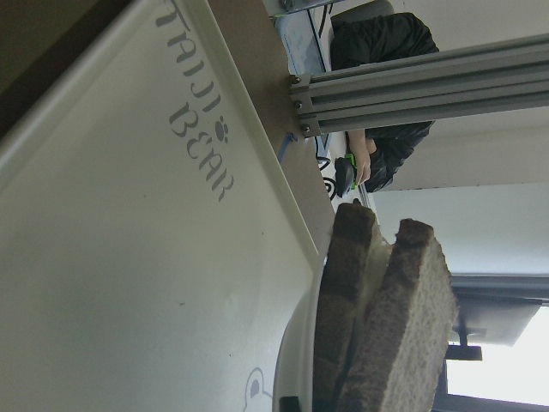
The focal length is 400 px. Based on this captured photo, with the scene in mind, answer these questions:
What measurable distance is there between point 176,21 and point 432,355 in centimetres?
24.4

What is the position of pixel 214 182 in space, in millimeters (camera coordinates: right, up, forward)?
(-44, 19, 293)

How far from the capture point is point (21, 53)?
161 millimetres

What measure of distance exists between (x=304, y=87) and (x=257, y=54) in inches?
3.13

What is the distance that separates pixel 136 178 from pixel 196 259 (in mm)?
72

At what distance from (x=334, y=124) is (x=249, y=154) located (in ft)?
0.506

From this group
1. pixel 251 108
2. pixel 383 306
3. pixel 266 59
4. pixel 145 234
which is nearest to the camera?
pixel 383 306

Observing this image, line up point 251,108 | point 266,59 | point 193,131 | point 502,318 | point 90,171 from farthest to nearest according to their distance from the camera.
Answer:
point 502,318, point 266,59, point 251,108, point 193,131, point 90,171

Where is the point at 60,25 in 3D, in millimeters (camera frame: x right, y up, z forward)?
(-97, 83, 179)

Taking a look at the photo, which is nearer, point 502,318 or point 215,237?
point 215,237

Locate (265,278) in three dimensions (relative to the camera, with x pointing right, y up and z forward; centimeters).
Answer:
(-0.9, -6.4, 36.3)

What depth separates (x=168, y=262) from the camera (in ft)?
0.786

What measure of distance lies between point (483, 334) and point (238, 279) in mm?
1058

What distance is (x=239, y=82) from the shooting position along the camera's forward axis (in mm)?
313

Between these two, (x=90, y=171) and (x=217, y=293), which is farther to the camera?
(x=217, y=293)

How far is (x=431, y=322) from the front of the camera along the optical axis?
17.4 centimetres

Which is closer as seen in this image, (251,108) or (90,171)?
(90,171)

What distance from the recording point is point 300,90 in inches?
17.27

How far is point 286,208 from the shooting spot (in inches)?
16.19

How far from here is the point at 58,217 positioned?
17.2 cm

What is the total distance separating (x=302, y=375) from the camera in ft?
0.487

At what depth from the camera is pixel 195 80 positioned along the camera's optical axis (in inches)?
10.85

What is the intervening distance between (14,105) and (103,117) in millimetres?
45
